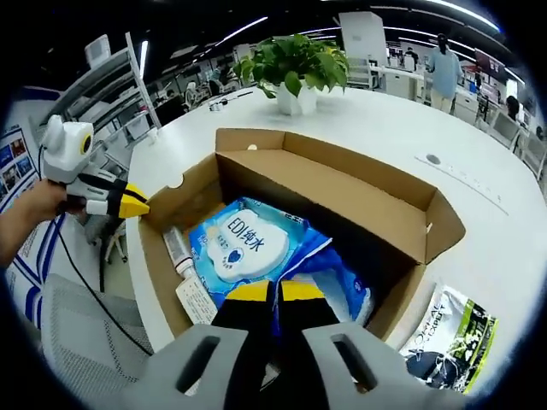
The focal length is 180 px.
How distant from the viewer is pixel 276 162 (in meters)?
0.248

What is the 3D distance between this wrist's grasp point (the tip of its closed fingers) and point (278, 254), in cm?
1.8

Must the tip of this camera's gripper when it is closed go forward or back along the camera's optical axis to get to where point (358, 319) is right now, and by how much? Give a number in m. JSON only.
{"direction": "back", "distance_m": 0.021}

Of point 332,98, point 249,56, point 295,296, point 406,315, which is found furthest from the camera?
point 332,98

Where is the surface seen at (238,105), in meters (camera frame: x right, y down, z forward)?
(-0.204, -0.544, 0.899)

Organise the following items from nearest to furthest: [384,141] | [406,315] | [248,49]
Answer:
[406,315]
[384,141]
[248,49]

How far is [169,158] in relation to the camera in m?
0.564

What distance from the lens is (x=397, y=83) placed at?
1.816 metres

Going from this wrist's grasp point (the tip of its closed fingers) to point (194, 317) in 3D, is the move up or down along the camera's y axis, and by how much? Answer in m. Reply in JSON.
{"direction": "down", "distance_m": 0.041}

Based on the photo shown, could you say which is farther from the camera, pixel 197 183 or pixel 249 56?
pixel 249 56

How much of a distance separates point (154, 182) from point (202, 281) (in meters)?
0.456

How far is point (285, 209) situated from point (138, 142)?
2.110m

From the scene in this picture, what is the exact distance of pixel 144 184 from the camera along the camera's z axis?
476 mm

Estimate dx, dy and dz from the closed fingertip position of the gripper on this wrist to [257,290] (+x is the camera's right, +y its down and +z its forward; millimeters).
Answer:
(-21, -4, -33)

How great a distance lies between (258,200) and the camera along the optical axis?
221 mm

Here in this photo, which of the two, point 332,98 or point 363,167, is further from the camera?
point 332,98

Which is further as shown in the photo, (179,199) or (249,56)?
(249,56)

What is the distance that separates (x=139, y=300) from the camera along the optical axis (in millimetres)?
195

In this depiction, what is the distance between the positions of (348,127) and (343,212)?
39.0 cm

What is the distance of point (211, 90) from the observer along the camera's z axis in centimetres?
462.9

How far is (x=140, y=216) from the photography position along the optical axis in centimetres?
20.3

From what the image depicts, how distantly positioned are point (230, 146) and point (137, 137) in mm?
2105

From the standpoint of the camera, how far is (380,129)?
40.1cm

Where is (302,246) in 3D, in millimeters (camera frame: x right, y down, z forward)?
(21, 34, 133)

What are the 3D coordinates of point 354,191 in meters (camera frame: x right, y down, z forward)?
(0.092, -0.012, 0.194)

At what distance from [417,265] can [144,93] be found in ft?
7.419

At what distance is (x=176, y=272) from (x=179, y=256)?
22 millimetres
